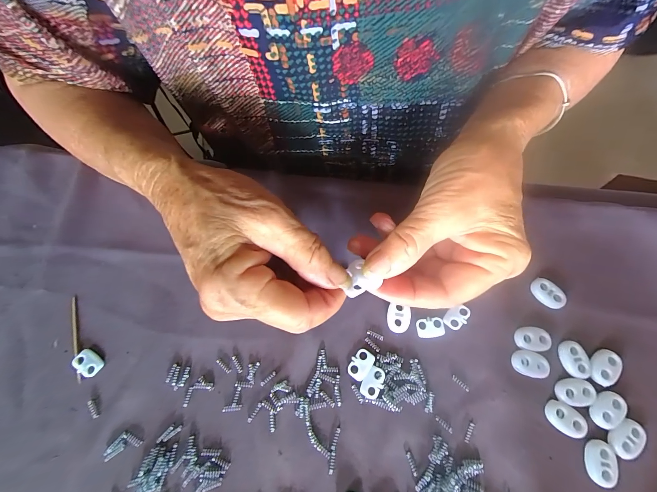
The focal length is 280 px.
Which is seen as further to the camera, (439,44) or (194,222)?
(439,44)

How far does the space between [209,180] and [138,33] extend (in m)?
0.130

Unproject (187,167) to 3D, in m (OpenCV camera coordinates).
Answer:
(-0.074, -0.041, 0.147)

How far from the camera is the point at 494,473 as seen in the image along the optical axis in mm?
166

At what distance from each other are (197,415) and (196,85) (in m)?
0.242

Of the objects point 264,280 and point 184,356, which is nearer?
point 264,280

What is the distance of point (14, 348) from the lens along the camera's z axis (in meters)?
0.192

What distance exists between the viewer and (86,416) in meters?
0.180

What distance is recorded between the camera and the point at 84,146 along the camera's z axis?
18.8 cm

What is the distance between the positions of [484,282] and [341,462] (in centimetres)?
13.5

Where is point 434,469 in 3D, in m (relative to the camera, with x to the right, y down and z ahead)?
(0.061, 0.130, 0.165)

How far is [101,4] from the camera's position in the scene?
7.04 inches

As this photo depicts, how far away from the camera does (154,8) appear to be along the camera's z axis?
0.175 m

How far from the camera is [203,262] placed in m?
0.129

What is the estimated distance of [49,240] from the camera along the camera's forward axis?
21.7 cm

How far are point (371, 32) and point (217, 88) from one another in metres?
0.112

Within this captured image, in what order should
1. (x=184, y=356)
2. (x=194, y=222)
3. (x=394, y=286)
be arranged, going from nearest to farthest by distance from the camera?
(x=194, y=222) → (x=394, y=286) → (x=184, y=356)

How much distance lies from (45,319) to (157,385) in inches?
3.82

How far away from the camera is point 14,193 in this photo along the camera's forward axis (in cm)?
23.1

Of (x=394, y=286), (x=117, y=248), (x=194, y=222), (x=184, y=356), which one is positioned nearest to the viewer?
(x=194, y=222)

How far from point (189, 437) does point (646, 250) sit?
0.335 m

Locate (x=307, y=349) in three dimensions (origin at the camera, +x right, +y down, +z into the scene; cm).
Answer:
(-1.4, 6.9, 18.9)
